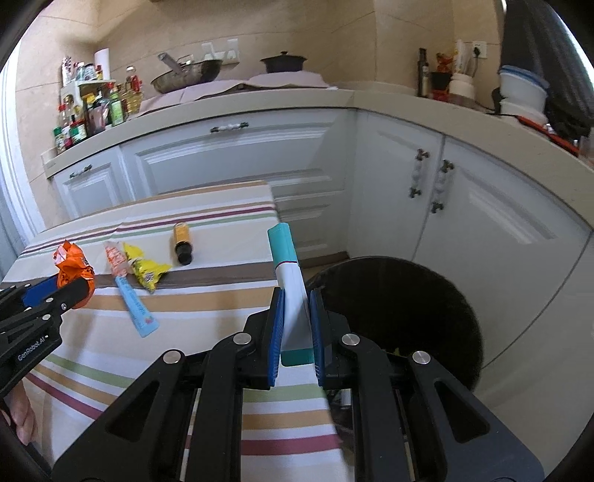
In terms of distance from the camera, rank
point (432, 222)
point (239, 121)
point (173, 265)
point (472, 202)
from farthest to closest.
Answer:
point (239, 121) → point (432, 222) → point (472, 202) → point (173, 265)

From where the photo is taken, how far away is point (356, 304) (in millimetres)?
368

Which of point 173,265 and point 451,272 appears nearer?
point 173,265

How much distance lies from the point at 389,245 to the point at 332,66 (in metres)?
0.995

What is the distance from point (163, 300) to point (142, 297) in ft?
0.103

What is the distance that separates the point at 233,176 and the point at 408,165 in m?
0.540

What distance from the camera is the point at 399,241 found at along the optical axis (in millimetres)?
605

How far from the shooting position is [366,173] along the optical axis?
2.358 ft

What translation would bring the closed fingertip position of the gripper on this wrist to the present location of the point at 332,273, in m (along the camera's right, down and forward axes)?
(0.049, 0.015, 0.205)

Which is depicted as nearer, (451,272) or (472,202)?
(472,202)

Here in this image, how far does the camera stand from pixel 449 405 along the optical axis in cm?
4.5

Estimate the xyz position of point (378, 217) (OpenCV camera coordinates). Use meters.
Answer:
(0.257, -0.070, 0.702)

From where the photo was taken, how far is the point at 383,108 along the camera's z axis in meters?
0.504

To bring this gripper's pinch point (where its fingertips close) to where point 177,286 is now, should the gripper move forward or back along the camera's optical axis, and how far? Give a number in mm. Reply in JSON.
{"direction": "forward", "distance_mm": 90}

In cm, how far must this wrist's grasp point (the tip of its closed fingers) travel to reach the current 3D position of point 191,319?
12.3

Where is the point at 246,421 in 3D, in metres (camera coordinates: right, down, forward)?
(-0.035, 0.124, 0.116)

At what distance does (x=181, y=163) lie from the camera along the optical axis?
652mm

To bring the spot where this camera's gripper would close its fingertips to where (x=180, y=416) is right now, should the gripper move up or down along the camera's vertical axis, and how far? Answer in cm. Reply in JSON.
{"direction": "down", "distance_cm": 1.7}

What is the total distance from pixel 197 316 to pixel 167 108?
2.110ft

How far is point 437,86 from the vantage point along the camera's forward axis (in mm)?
646

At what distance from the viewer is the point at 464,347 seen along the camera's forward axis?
0.235m

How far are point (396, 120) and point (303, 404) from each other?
0.609 m

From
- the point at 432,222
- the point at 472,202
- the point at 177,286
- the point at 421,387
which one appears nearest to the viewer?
the point at 421,387

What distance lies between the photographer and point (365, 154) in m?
0.697

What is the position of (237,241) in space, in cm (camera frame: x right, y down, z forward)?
(-7.6, 0.4, 28.1)

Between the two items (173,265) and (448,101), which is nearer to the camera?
(173,265)

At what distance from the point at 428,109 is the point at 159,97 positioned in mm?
892
